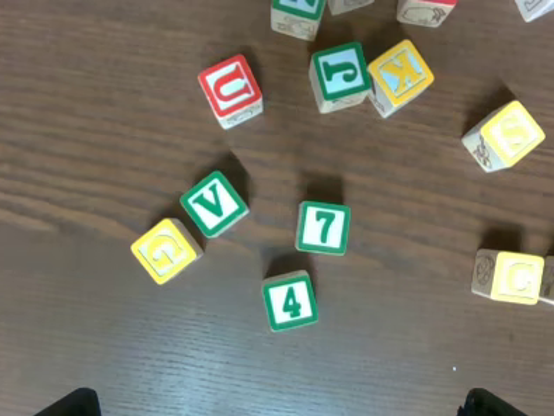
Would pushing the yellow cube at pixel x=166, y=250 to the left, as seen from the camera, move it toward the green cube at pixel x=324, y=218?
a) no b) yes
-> a) no
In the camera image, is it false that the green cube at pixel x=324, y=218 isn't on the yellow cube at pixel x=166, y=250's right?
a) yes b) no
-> a) yes
